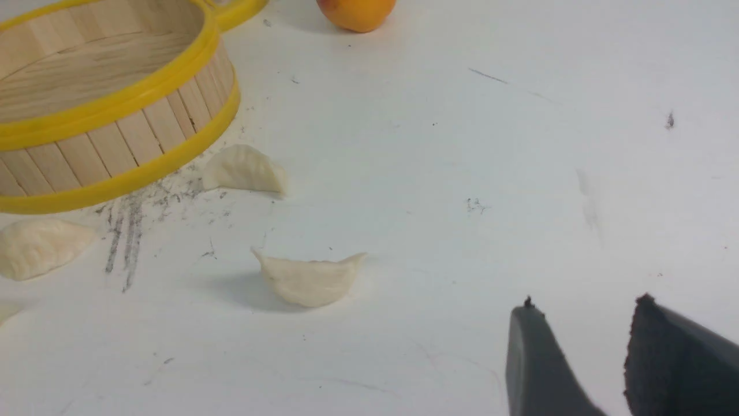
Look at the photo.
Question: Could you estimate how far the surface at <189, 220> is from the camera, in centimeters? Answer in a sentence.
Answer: Seen from the camera, the surface at <189, 220> lies at a depth of 34 cm.

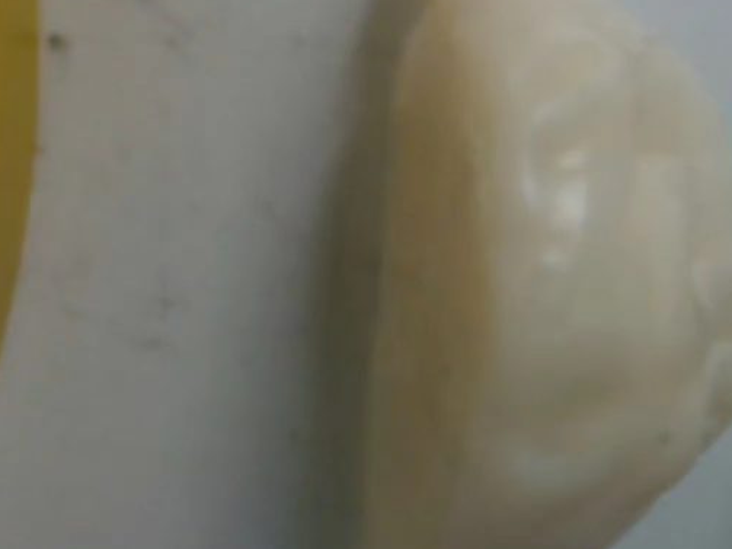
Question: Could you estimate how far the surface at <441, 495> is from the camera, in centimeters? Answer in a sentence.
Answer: Seen from the camera, the surface at <441, 495> lies at a depth of 9 cm.

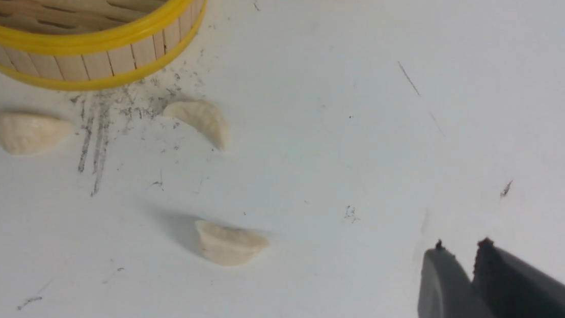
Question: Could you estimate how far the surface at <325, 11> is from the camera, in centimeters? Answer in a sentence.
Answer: Seen from the camera, the surface at <325, 11> lies at a depth of 47 cm.

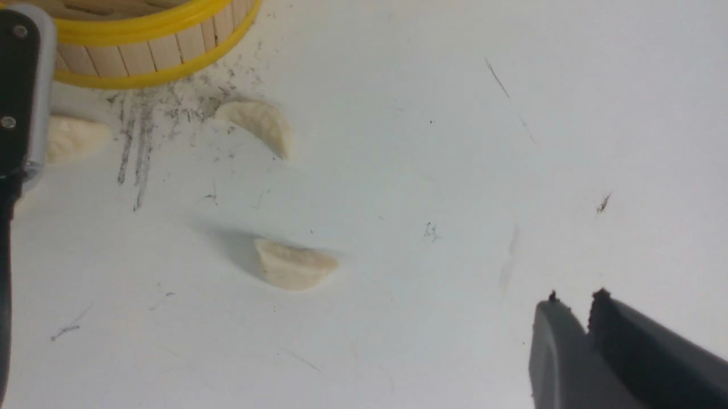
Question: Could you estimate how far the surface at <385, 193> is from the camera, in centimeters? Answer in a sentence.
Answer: Seen from the camera, the surface at <385, 193> lies at a depth of 39 cm.

